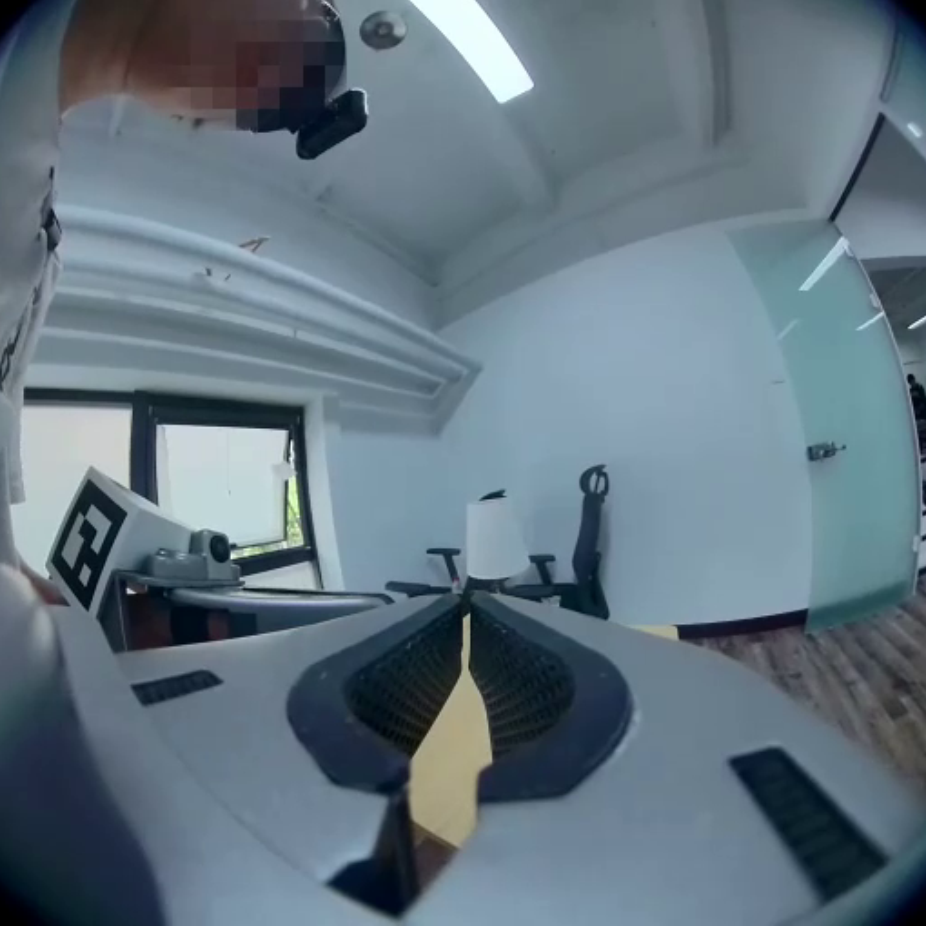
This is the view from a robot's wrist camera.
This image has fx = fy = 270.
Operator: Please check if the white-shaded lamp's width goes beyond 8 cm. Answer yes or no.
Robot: Yes.
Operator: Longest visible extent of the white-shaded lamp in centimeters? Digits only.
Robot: 18.6
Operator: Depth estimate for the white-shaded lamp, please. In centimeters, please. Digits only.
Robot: 61.1
